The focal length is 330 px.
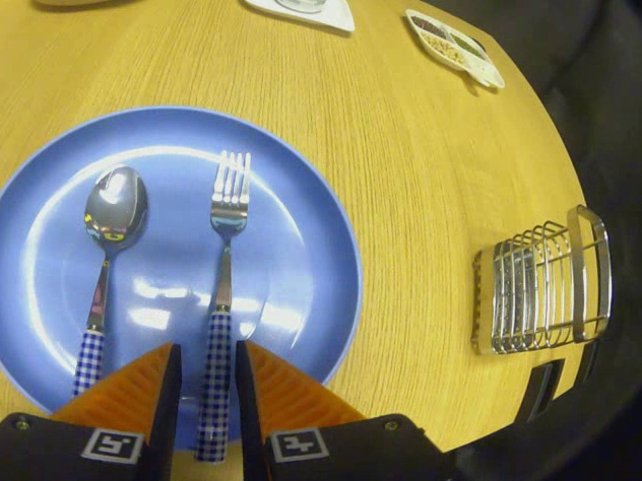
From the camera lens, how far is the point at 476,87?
397 mm

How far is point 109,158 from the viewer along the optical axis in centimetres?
16.4

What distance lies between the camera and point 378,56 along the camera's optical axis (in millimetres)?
327

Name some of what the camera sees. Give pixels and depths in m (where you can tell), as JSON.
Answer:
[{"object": "wire cutlery holder", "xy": [539, 284]}, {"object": "small snack tray", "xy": [455, 46], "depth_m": 0.390}, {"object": "blue plate", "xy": [46, 243], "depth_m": 0.135}, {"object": "fork", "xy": [229, 194], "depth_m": 0.191}, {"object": "spoon", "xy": [115, 213], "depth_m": 0.148}]

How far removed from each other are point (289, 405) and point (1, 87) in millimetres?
334

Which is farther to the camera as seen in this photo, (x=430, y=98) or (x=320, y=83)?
(x=430, y=98)

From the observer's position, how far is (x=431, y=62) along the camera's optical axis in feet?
1.22

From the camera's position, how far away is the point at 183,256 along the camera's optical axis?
0.556 feet

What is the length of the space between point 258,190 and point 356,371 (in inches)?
5.56

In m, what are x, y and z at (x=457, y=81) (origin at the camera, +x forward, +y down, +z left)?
(0.378, -0.230, -0.205)

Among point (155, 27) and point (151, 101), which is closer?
point (151, 101)

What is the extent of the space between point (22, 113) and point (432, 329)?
0.35 m

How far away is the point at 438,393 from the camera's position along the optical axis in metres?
0.21

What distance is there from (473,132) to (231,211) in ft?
0.99

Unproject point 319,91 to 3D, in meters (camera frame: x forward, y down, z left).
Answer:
(0.264, -0.146, -0.007)

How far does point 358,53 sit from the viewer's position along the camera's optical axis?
31.4 centimetres

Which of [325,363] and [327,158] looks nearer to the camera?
[325,363]

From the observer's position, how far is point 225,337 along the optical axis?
15.2 centimetres
